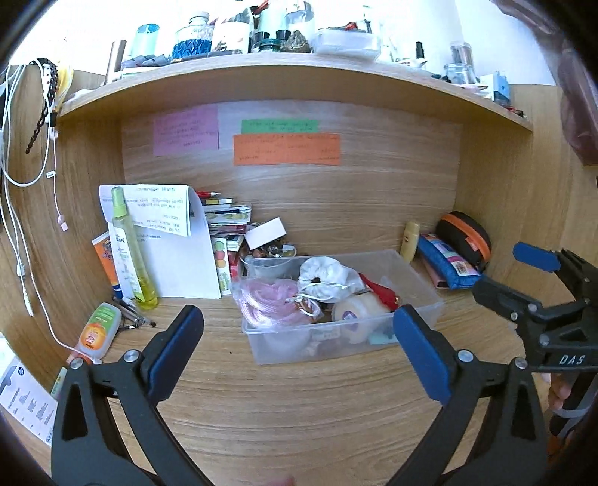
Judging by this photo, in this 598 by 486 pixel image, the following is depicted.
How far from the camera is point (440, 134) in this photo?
42.3 centimetres

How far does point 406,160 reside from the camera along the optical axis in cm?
44.7

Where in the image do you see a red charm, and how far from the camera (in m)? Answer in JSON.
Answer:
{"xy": [381, 293], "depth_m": 0.308}

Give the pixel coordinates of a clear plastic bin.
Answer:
[422, 284]

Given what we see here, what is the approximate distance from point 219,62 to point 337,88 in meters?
0.180

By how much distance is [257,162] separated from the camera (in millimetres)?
424

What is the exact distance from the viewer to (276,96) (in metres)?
0.350

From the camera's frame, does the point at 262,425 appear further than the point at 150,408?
Yes

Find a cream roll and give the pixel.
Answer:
(355, 314)

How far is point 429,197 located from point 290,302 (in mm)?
432

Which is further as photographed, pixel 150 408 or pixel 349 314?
pixel 349 314

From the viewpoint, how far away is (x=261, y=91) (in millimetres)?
302

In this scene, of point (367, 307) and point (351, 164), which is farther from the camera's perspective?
point (351, 164)

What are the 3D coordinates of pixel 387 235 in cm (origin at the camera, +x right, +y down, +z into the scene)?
(21.0, -1.5, 52.0)

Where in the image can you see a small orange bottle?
[99, 329]

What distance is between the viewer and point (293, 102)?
0.379 meters

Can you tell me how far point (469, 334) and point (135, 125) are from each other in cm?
75.2

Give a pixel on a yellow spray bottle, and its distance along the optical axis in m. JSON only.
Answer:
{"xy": [130, 250], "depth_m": 0.294}

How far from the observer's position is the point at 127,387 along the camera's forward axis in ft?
0.152

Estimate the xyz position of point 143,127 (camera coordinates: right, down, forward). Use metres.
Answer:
(-0.324, -0.238, 0.354)

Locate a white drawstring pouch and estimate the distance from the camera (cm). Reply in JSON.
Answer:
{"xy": [325, 276], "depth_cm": 28.2}

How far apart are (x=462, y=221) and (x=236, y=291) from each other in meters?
0.464

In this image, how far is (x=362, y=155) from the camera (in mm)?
437
